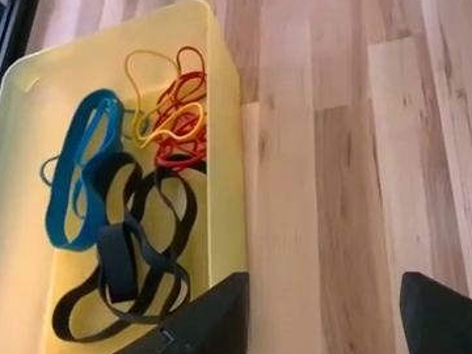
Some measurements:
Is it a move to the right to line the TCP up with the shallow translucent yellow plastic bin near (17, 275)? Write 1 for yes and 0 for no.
0
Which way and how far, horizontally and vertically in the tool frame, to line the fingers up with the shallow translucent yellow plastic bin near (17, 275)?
Left by 0.220 meters and down by 0.092 meters.
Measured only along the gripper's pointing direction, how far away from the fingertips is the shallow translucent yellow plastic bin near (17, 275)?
0.187 meters.
